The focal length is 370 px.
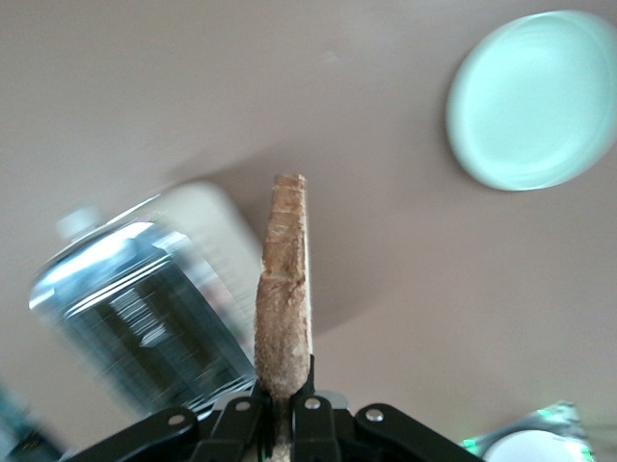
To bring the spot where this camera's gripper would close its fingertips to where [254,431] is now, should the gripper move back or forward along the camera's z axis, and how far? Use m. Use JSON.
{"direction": "back", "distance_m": 0.058}

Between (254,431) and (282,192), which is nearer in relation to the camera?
(254,431)

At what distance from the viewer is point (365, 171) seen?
0.481 m

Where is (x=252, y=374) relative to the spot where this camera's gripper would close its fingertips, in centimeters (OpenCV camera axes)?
(-4.8, 7.6, 20.3)

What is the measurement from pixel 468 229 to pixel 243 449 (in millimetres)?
480

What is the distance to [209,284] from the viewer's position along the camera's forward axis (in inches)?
13.37

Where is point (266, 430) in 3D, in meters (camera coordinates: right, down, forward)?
(-0.015, 0.066, 0.124)

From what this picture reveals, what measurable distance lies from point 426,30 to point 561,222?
1.030 ft

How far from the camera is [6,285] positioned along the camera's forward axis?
1.715ft

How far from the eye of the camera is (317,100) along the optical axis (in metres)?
0.453

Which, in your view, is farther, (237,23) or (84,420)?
(84,420)

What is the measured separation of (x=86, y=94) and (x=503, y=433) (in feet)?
2.635

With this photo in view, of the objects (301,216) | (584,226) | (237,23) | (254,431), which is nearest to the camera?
(254,431)

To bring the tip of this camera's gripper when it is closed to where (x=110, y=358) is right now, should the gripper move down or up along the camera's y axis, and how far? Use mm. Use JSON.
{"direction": "down", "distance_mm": 55}

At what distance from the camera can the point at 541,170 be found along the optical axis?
0.472 metres

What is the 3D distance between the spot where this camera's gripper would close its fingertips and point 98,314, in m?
0.251

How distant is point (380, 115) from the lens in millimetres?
460

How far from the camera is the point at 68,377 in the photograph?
573 mm

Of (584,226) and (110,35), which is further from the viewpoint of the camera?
(584,226)

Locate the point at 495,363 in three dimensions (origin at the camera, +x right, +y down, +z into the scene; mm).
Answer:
(287, 201, 580)

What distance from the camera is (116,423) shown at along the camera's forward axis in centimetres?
60.4

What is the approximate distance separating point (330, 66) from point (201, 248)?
26.1 centimetres

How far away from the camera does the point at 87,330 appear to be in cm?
34.2

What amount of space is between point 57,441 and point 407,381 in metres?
0.583

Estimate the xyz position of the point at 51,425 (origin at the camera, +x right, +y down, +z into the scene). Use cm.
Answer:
(-42.2, 31.0, 60.2)

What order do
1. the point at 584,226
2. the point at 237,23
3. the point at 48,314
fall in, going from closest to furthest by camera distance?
the point at 48,314, the point at 237,23, the point at 584,226

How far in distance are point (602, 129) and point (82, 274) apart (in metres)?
0.591
